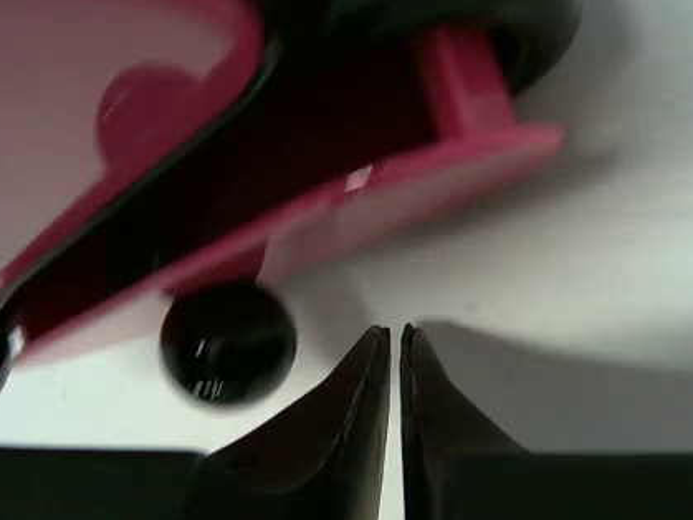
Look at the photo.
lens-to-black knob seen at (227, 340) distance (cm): 14.0
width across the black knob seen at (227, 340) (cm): 2.9
